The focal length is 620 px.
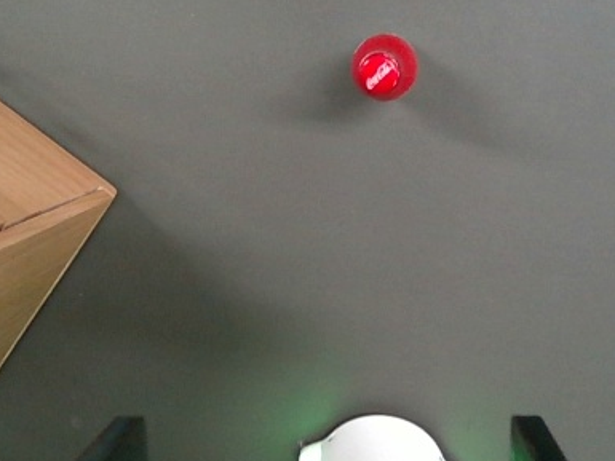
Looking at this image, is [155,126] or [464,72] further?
[155,126]

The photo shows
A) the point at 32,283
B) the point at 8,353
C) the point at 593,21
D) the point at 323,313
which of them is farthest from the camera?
the point at 8,353

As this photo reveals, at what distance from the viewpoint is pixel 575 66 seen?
54.8 centimetres

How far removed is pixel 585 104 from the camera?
55.7 cm

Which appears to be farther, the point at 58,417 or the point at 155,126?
the point at 58,417

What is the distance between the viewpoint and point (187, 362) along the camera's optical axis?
0.70m

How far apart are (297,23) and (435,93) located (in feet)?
0.48

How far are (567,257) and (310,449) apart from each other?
0.35m

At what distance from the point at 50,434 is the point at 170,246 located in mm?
294

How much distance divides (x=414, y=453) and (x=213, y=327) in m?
0.26

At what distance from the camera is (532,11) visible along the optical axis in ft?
1.77

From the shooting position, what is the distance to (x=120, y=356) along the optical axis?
2.343ft

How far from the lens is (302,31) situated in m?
0.58

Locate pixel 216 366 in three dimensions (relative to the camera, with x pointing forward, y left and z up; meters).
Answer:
(0.700, 0.100, -0.151)

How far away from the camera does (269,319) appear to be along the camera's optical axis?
67.3 cm

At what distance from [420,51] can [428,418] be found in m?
0.40

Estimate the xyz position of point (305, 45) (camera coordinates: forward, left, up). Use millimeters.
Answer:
(581, 1, 176)

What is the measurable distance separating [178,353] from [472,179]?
0.37 metres

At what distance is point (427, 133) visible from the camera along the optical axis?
588 millimetres

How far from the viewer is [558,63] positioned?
550 mm

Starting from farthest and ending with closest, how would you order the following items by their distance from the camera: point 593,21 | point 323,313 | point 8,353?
1. point 8,353
2. point 323,313
3. point 593,21

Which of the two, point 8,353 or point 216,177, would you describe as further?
point 8,353

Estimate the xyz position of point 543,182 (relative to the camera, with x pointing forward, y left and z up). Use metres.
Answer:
(0.585, -0.232, 0.047)
